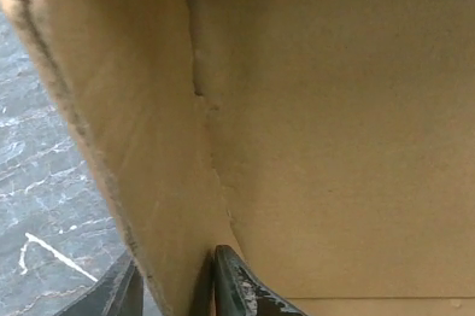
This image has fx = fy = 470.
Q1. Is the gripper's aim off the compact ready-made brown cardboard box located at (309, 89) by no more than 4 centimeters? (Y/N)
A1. N

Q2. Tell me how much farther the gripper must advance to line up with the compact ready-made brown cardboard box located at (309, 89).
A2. Roughly 3 centimeters.

